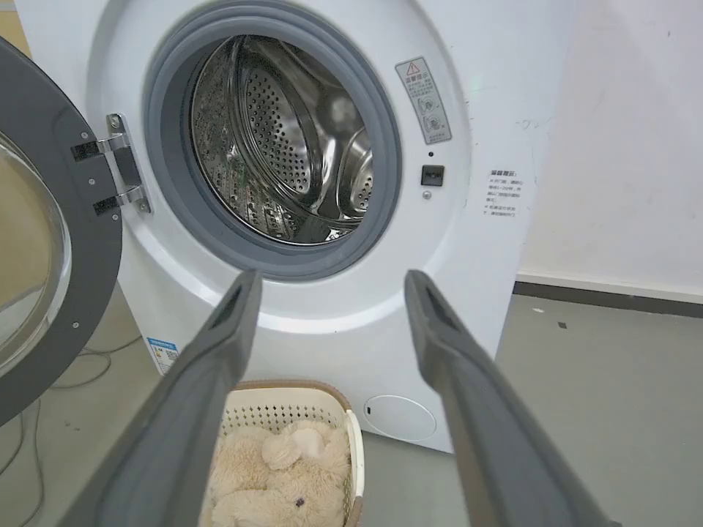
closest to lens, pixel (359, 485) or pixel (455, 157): Pixel (455, 157).
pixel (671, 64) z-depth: 0.66 meters.
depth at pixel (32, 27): 0.39 meters.
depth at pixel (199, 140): 0.53 meters.
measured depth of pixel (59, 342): 0.43 meters.
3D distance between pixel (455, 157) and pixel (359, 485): 0.39 meters.
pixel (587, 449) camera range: 0.63 meters.
